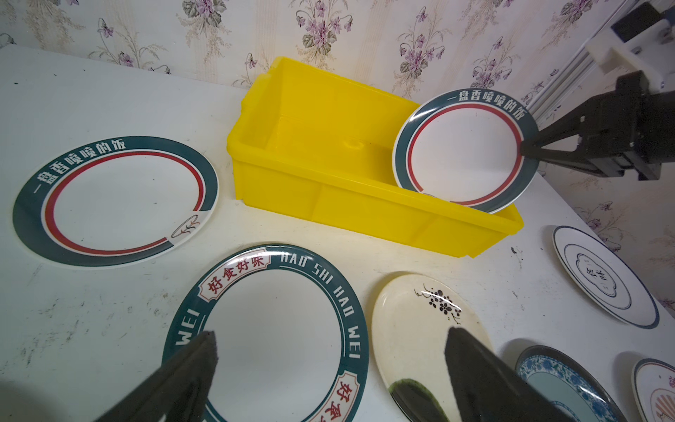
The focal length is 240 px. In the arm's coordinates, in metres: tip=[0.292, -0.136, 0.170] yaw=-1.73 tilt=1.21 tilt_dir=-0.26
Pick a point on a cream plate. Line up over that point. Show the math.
Cream plate: pixel (418, 306)
Going straight down, the gripper lands at: (284, 395)
Error right in the image ≈ 0.154 m
Error up in the image ≈ 0.086 m
Image right, in the arm's axes = (cos(yaw), sin(yaw)) = (cos(-1.73), sin(-1.73)) = (-0.159, -0.987)
Image up, in the arm's axes = (-sin(yaw), cos(yaw)) = (0.987, -0.159)
Move = error right * image right + error up * image up = 0.154 * (-0.159, -0.987) + 0.086 * (0.987, -0.159) = (0.060, -0.166) m
New position = tip + move = (0.292, -0.136) + (0.060, -0.166) = (0.352, -0.302) m
Length of the move = sqrt(0.060^2 + (-0.166)^2) = 0.177 m
Lined up before moving (within 0.02 m)? 0.177 >= 0.02, so no
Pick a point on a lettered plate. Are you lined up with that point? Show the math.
Lettered plate: pixel (275, 301)
Going straight down, the gripper lands at: (284, 395)
Error right in the image ≈ -0.020 m
Error up in the image ≈ 0.075 m
Image right, in the arm's axes = (cos(yaw), sin(yaw)) = (cos(-1.73), sin(-1.73)) = (-0.159, -0.987)
Image up, in the arm's axes = (-sin(yaw), cos(yaw)) = (0.987, -0.159)
Move = error right * image right + error up * image up = -0.020 * (-0.159, -0.987) + 0.075 * (0.987, -0.159) = (0.077, 0.008) m
New position = tip + move = (0.292, -0.136) + (0.077, 0.008) = (0.369, -0.128) m
Length of the move = sqrt(0.077^2 + 0.008^2) = 0.077 m
Lined up (within 0.02 m)? 0.077 >= 0.02, so no
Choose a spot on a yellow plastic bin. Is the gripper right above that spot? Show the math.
Yellow plastic bin: pixel (313, 136)
Going straight down, the gripper lands at: (284, 395)
Error right in the image ≈ 0.005 m
Error up in the image ≈ 0.363 m
Image right, in the arm's axes = (cos(yaw), sin(yaw)) = (cos(-1.73), sin(-1.73)) = (-0.159, -0.987)
Image up, in the arm's axes = (-sin(yaw), cos(yaw)) = (0.987, -0.159)
Move = error right * image right + error up * image up = 0.005 * (-0.159, -0.987) + 0.363 * (0.987, -0.159) = (0.357, -0.063) m
New position = tip + move = (0.292, -0.136) + (0.357, -0.063) = (0.649, -0.199) m
Length of the move = sqrt(0.357^2 + (-0.063)^2) = 0.363 m
Lined up (within 0.02 m)? 0.363 >= 0.02, so no
